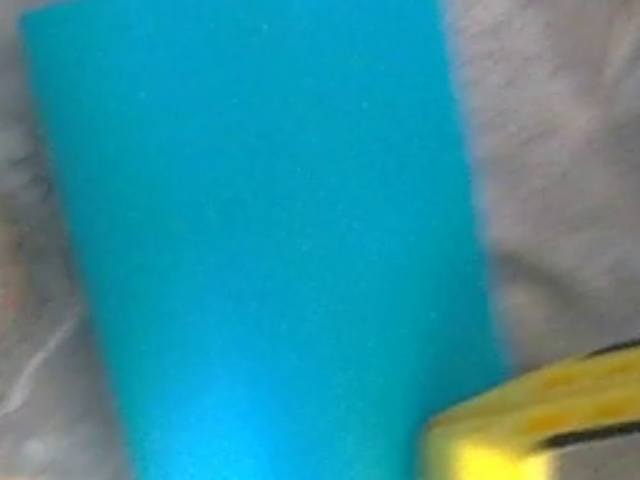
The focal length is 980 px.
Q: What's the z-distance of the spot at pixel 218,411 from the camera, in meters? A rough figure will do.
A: 0.17 meters
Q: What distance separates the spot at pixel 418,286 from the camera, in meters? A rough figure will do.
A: 0.19 meters
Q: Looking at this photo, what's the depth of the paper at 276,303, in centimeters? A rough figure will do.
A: 17 centimeters
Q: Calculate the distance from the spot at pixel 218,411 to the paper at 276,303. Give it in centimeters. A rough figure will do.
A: 2 centimeters
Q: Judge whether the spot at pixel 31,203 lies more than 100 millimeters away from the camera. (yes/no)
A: Yes
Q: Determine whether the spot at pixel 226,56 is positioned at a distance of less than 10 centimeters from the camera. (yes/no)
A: No
